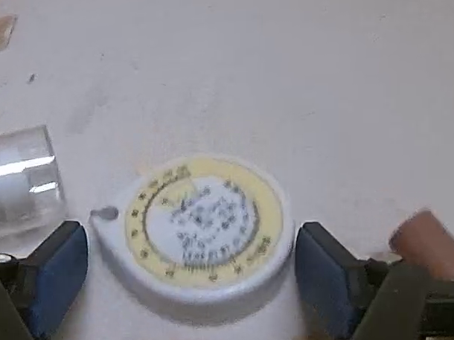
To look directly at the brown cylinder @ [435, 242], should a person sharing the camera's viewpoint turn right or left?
right
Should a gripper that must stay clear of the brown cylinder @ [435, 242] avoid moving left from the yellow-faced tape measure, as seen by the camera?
no
